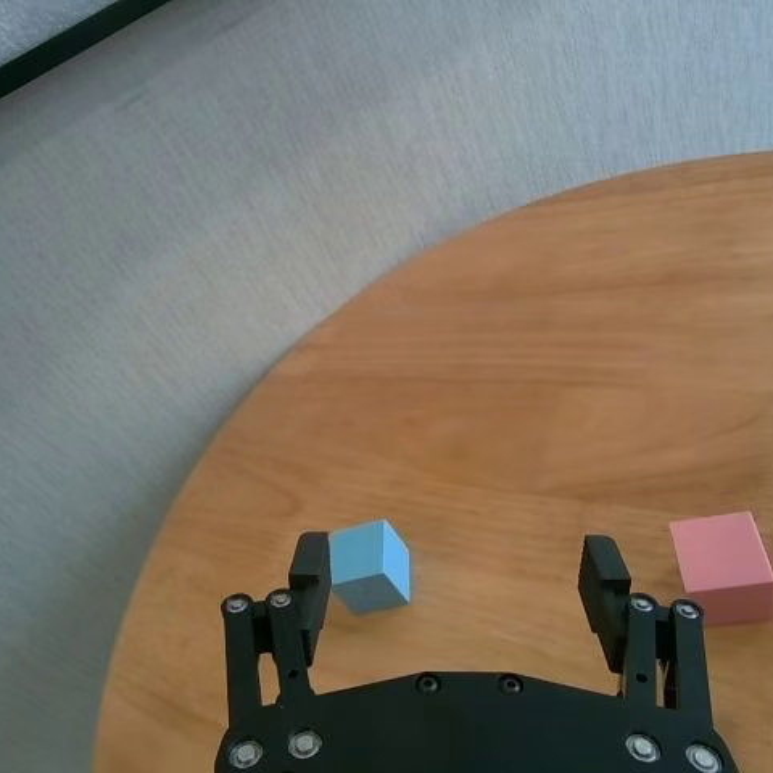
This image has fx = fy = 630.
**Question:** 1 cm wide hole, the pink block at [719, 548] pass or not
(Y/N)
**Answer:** N.

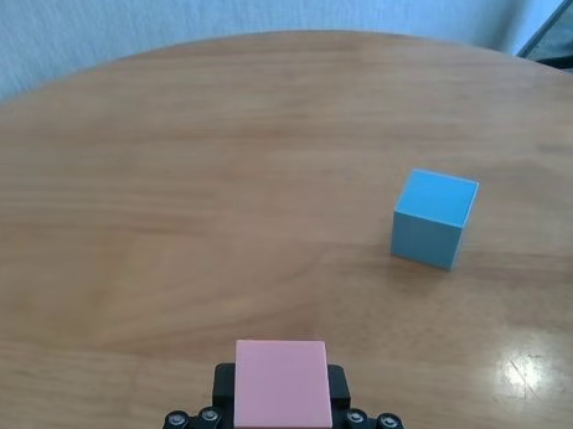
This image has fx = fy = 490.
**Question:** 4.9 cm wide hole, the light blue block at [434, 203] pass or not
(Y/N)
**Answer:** Y.

